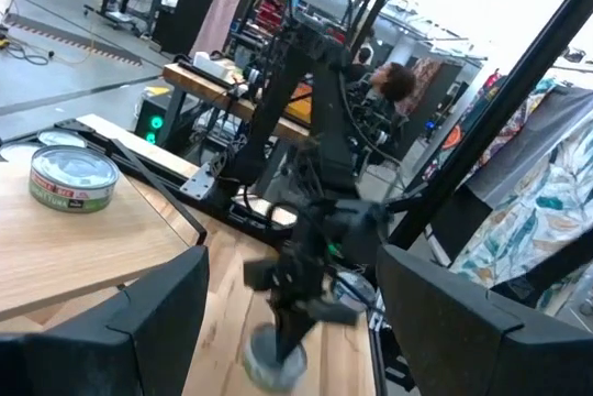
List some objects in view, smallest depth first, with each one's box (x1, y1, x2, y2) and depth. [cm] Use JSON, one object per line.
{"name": "wooden workbench", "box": [163, 64, 309, 142], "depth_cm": 172.1}
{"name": "black computer tower", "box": [134, 80, 197, 155], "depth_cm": 240.9}

